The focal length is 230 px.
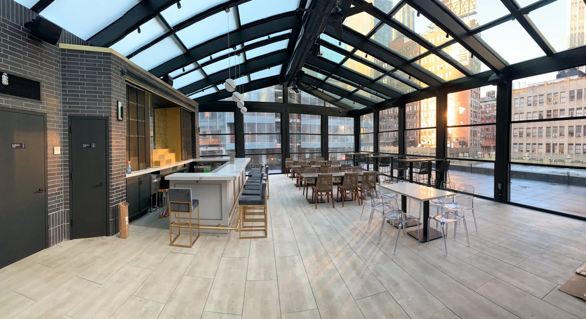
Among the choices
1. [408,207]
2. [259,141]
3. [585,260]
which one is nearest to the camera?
[585,260]

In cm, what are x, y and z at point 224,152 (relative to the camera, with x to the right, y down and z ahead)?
(-307, -32, 1049)

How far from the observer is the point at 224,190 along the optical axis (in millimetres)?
4059

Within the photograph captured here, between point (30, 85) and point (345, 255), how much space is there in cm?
497

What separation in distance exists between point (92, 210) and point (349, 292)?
421cm

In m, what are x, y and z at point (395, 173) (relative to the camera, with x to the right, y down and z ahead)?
(4.25, 0.60, 9.70)

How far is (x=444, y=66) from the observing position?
6586mm

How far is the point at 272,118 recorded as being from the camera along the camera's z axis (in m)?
11.0

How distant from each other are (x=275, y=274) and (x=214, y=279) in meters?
0.71

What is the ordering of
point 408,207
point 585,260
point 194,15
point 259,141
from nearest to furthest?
point 585,260 < point 194,15 < point 408,207 < point 259,141

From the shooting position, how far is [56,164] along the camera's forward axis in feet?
11.8

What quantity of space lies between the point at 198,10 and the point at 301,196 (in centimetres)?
509

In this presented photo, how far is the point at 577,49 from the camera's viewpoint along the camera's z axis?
4488mm

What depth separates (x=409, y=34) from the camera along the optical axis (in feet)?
17.8

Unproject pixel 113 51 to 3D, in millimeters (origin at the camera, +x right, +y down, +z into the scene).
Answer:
(-2998, -1802, 3885)

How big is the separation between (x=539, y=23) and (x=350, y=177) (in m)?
4.63

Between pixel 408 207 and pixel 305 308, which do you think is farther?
pixel 408 207

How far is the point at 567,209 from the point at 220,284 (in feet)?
23.0

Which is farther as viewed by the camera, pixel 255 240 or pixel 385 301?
pixel 255 240

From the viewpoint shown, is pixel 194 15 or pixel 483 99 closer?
pixel 194 15

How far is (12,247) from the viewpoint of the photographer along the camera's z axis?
3012mm

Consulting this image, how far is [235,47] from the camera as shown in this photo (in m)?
5.92

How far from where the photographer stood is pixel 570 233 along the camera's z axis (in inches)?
155
